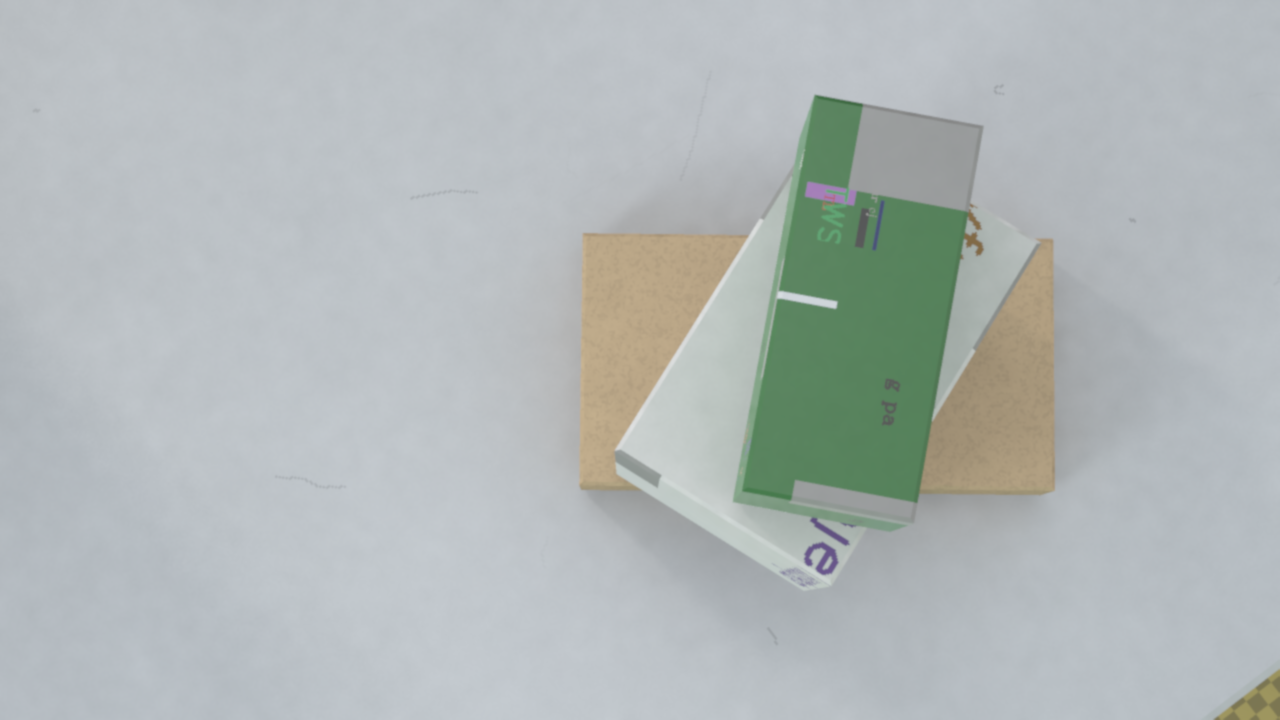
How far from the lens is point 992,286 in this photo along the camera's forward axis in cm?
45.2

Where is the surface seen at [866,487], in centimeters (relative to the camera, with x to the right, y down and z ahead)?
(3.8, 2.1, 40.8)

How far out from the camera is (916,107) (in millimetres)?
550

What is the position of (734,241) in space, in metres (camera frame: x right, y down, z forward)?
(0.021, -0.026, 0.526)

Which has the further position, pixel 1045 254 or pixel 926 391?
pixel 1045 254

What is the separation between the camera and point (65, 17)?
1.810ft

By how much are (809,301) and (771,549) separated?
5.9 cm

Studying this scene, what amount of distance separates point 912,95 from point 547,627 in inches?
5.74

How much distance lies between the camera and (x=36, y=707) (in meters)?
0.535

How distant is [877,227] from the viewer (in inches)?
16.23

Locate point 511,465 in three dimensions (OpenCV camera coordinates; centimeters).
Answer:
(-2.9, 2.4, 54.1)

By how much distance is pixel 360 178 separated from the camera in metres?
0.548

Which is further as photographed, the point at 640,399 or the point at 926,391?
the point at 640,399

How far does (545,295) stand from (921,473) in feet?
0.514

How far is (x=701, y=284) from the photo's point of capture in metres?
0.525

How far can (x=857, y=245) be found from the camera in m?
0.412

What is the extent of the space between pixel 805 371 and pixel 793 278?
0.016 metres

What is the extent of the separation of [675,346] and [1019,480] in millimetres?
79

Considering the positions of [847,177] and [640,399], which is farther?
[640,399]

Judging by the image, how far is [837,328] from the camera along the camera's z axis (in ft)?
1.347
